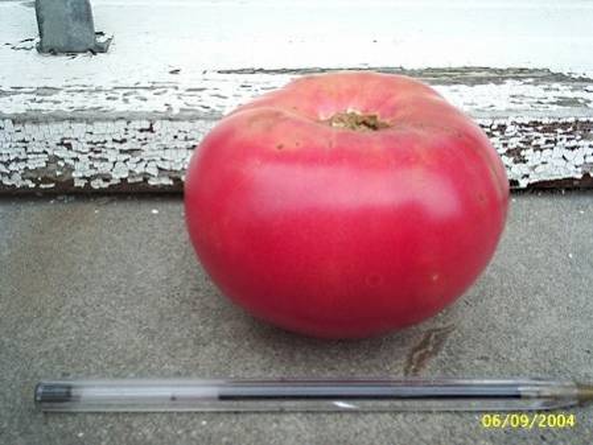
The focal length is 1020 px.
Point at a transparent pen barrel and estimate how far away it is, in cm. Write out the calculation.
Pixel: (305, 395)
Edges: (36, 395), (575, 395)
Span in pixels = 575 − 36 = 539 px
Physical span ≈ 14.5 cm
Distance = focal length × physical span ÷ span in pixels = 1020 × 14.5 ÷ 539 = 27.4 cm
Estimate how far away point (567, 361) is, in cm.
29.5
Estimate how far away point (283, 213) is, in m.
0.260
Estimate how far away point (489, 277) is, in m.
0.335
